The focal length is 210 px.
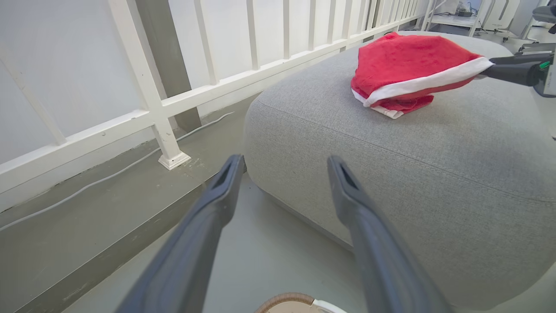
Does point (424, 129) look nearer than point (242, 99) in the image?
Yes

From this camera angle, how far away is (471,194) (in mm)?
249

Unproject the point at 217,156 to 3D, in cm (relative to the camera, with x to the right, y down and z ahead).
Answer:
(-18.7, 2.1, 67.0)

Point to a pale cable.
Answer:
(109, 177)

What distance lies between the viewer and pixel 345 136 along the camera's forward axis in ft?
1.072

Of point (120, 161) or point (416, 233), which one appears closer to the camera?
point (416, 233)

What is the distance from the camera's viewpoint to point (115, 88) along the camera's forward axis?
2.157 ft

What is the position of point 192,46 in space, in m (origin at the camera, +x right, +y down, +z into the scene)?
(-0.307, -0.375, 0.764)

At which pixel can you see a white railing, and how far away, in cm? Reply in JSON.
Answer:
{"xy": [143, 87], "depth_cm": 49.9}

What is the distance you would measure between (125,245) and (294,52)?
3.280 feet

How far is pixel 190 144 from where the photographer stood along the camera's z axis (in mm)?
725

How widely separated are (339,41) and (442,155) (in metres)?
1.053

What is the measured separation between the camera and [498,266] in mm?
248

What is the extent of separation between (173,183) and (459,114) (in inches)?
25.20

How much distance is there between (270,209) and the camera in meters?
0.593

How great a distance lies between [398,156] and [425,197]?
63mm

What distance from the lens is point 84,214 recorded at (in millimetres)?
498

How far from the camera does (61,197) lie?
0.545 meters

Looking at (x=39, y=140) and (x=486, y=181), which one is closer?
(x=486, y=181)
